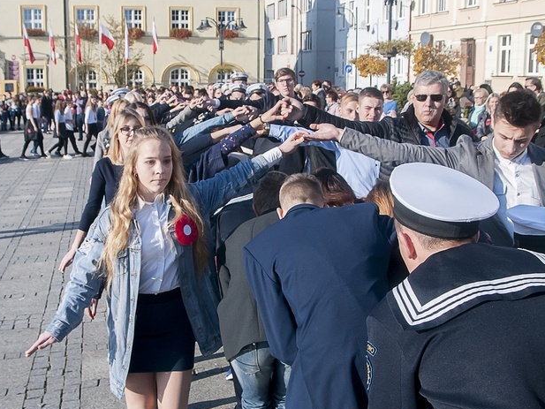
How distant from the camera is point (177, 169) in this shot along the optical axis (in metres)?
3.81

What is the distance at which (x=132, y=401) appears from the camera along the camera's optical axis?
370 centimetres

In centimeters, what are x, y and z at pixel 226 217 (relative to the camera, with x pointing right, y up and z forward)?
(-28, -8, 409)

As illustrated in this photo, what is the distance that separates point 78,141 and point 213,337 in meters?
25.4

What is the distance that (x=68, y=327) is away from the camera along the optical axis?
346cm

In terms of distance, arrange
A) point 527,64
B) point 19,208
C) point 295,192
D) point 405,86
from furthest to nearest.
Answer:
point 527,64, point 405,86, point 19,208, point 295,192

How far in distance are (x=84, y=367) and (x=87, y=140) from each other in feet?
55.1

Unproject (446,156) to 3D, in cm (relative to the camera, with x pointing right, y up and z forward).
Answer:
(100, 28, 390)

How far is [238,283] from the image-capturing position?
3.47 m

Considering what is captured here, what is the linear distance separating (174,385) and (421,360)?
2230 millimetres

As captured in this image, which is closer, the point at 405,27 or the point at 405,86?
the point at 405,86

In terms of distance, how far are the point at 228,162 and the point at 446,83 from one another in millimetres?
1718

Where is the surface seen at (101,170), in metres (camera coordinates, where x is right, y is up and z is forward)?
(-1.26, 0.25, 4.97)

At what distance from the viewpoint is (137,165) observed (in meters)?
3.71

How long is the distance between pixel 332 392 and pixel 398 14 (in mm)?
44510

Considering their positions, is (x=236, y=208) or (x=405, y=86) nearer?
(x=236, y=208)

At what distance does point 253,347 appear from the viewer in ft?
11.2

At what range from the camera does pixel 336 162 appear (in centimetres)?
582

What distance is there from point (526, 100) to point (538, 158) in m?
0.46

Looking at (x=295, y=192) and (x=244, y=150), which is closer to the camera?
(x=295, y=192)

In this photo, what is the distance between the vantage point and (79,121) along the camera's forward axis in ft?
89.4

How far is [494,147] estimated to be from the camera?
12.3 ft

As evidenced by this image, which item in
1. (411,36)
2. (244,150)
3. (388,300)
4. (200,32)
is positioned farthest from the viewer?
(200,32)
